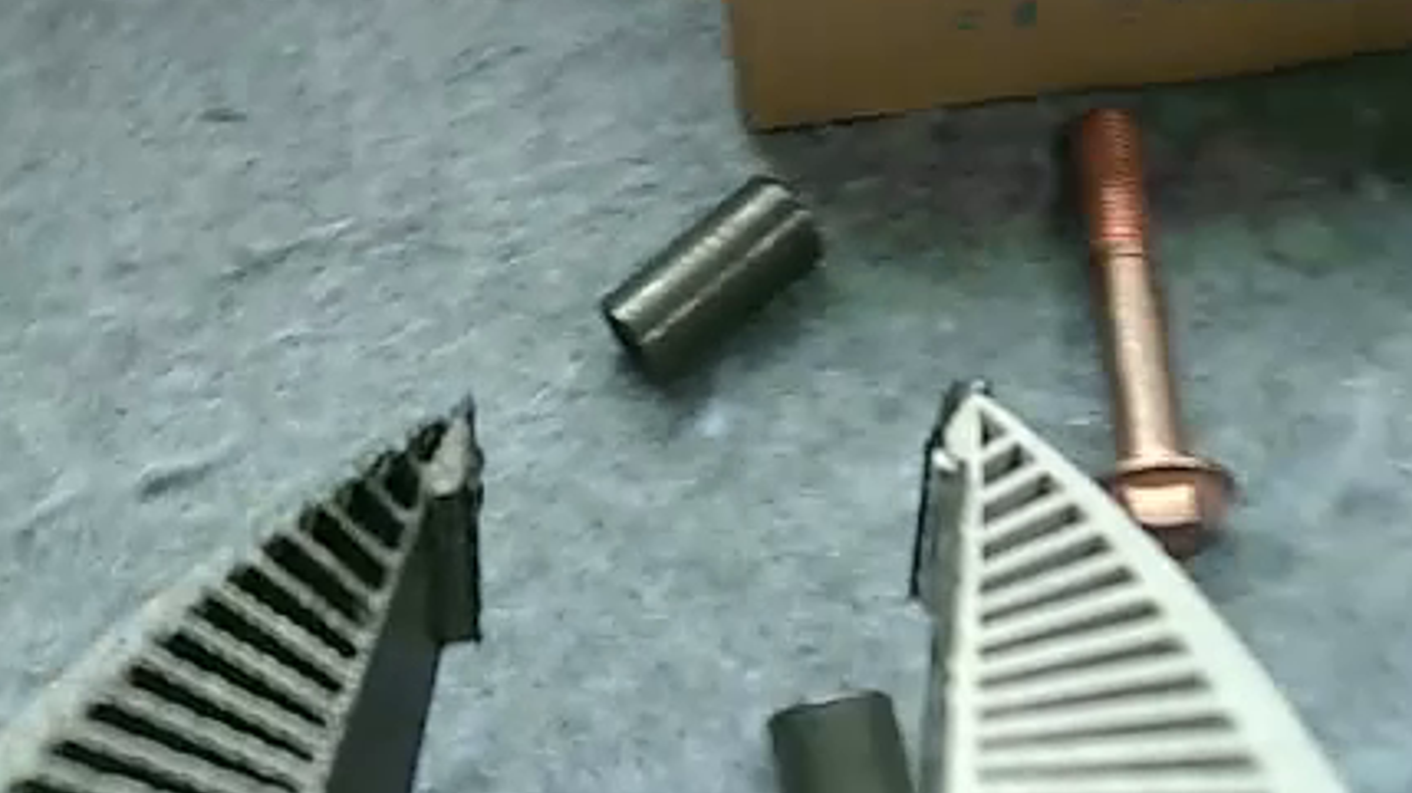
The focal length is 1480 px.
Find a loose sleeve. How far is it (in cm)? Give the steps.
Pixel: (712, 274)
Endpoints: (622, 351), (805, 205)
Apparent size = sqrt((805 - 622)**2 + (351 - 205)**2) = 234 px
Physical size ~ 3.7 cm
Distance from the camera = focal length * physical size / apparent size = 1480 * 3.7 / 234 = 23.4 cm
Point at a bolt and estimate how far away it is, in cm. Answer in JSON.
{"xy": [1133, 333], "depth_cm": 22.2}
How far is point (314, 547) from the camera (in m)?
0.109
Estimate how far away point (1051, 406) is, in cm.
22.7
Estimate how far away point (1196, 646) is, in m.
0.094
